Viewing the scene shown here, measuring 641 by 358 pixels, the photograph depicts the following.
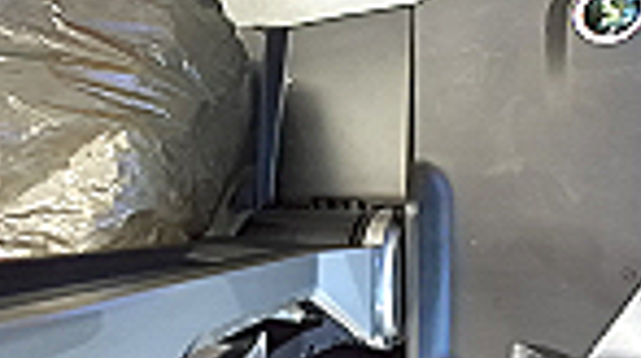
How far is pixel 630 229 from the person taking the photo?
320 mm

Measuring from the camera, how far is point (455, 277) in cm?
36.6

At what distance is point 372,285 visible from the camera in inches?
12.99

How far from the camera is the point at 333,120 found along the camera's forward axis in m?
0.493

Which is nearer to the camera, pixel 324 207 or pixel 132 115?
pixel 132 115

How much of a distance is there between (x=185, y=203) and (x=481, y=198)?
0.278 metres

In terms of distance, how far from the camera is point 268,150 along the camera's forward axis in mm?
504

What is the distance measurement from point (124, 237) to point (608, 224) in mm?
399

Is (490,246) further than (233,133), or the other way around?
(233,133)

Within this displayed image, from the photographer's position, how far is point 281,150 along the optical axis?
0.513 metres

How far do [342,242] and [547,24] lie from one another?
27.9 cm

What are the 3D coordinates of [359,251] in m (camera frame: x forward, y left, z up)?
(0.320, -0.032, -0.059)

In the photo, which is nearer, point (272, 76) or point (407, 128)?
point (407, 128)

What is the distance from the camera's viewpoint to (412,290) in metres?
0.355

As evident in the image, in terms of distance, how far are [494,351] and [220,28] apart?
1.293ft

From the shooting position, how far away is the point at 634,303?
312 mm

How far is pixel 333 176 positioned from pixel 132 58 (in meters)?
0.252

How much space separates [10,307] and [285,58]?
444 millimetres

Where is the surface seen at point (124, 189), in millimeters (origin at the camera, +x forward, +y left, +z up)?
(307, 150, -8)

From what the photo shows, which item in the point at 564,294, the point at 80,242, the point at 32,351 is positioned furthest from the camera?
the point at 564,294

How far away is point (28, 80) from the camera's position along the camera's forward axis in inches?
11.79

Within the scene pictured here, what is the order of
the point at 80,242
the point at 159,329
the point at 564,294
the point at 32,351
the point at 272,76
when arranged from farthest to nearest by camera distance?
the point at 272,76 → the point at 564,294 → the point at 80,242 → the point at 159,329 → the point at 32,351

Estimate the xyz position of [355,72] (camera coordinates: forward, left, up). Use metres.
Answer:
(0.493, -0.044, 0.135)
